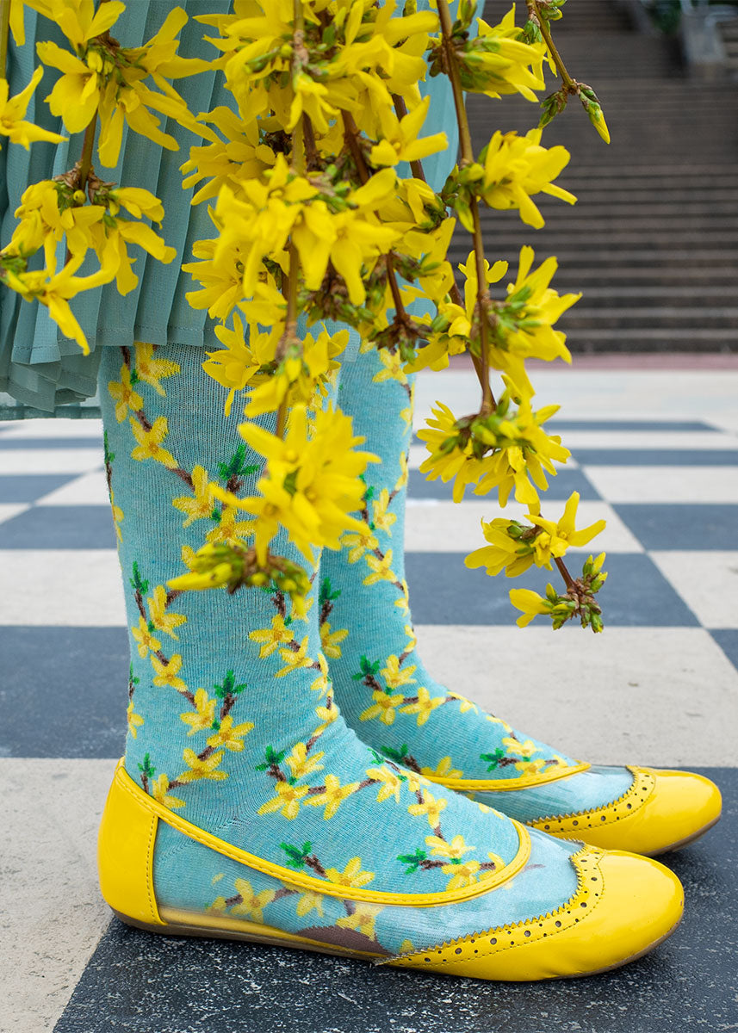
Operator: Which is nearest the camera out of the surface at (581,825) and the yellow patent leather shoe at (504,950)?
Robot: yellow patent leather shoe at (504,950)
Operator: Find the depth of the surface at (330,777). Answer in centimeters. Just the number.
Robot: 68.1
Operator: Tell me: the surface at (313,510) or the shoe toe cap at (574,929), which is nearer the camera?
Robot: surface at (313,510)
Operator: Quick one: depth of the shoe sole at (336,951), in centimeters? Just the number.
Robot: 66.4
Operator: If I'm looking through this camera, how far away is the surface at (173,286), in centimeters? Just the number.
Robot: 60.9
Operator: Q: distance between the shoe toe cap at (574,929) and the yellow patent leather shoe at (504,950), in centimeters? Just the number.
Robot: 3.1
